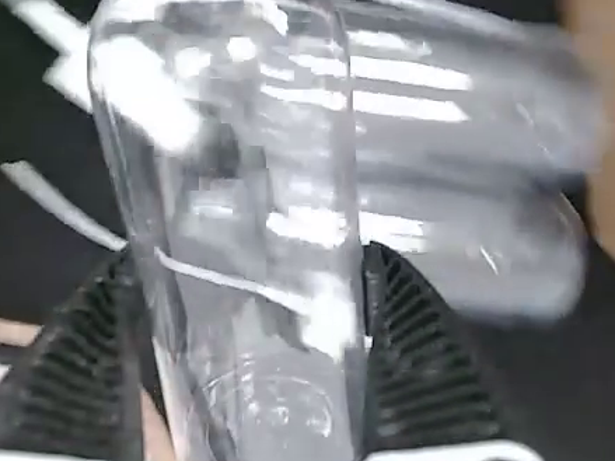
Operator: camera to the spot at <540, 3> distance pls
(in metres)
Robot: 0.188
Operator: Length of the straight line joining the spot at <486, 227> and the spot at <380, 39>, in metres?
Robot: 0.063
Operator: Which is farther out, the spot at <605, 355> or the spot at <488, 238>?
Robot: spot at <605, 355>
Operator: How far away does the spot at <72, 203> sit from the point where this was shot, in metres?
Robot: 0.198
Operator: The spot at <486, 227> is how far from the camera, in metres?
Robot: 0.187
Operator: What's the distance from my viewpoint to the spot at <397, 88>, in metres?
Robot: 0.165
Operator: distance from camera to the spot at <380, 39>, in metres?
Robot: 0.162
